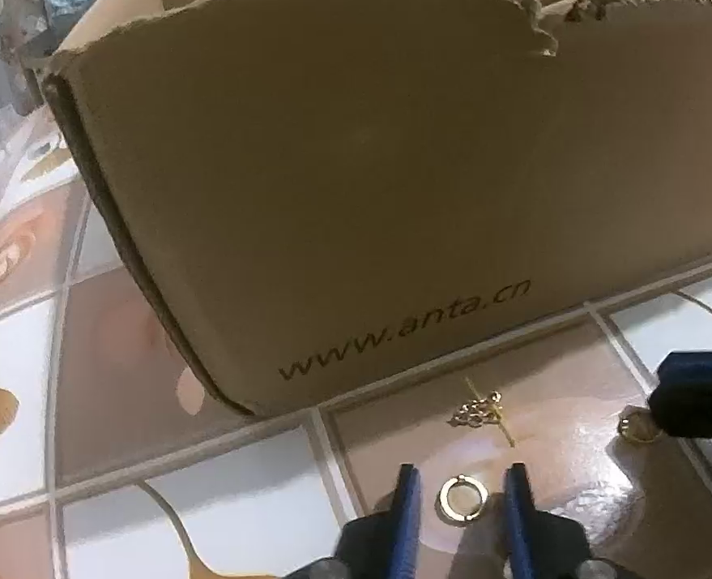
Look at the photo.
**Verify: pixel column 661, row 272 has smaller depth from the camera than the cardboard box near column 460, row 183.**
no

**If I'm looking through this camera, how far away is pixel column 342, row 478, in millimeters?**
130 millimeters

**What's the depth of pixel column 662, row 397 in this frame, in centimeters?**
10.9 centimeters

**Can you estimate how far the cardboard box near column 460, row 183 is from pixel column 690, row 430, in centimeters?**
8.6 centimeters

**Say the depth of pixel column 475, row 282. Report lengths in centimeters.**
12.9 centimeters

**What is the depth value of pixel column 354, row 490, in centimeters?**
12.7 centimeters

